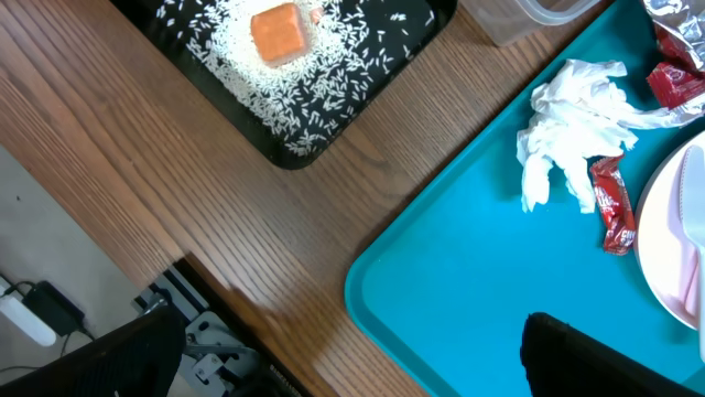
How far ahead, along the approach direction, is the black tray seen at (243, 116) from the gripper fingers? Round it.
24cm.

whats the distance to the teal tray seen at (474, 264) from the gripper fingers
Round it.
25cm.

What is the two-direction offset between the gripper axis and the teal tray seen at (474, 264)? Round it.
Right: 11cm and down: 12cm.

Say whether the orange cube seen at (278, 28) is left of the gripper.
Yes.

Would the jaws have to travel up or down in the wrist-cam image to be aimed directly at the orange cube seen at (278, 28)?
Up.

